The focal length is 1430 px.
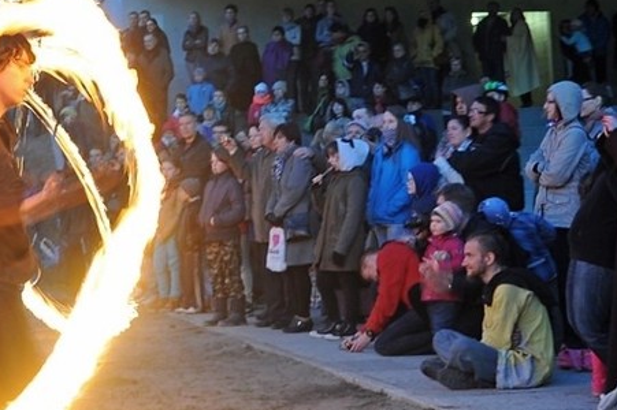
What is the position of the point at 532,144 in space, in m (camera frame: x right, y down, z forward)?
(3.52, -0.95, 22.58)

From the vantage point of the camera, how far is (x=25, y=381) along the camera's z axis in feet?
18.3

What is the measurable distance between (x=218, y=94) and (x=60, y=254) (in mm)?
3035

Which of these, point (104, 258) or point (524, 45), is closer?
point (104, 258)

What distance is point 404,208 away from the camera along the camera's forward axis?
1320 centimetres

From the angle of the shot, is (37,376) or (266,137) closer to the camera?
(37,376)

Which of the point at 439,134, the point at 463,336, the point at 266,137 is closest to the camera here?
the point at 463,336

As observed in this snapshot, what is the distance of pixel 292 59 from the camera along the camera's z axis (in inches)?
868

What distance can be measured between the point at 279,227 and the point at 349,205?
1.48 metres

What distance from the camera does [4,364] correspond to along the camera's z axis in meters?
5.52

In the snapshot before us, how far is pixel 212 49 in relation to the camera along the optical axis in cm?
2214

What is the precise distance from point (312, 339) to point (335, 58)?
790 centimetres

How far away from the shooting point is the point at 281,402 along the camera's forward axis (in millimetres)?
9984

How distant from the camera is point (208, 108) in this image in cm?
1841

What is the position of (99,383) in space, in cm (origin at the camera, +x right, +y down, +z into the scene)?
(-170, 145, 1152)

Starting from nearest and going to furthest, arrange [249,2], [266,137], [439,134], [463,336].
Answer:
[463,336], [266,137], [439,134], [249,2]

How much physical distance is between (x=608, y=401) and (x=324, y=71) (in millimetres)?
13576

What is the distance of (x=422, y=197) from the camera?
12352 millimetres

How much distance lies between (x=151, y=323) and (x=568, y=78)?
1170 centimetres

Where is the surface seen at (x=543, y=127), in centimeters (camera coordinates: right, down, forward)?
(375, -123, 2292)

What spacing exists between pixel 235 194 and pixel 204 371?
3787mm

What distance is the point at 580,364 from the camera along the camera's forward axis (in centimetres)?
1075
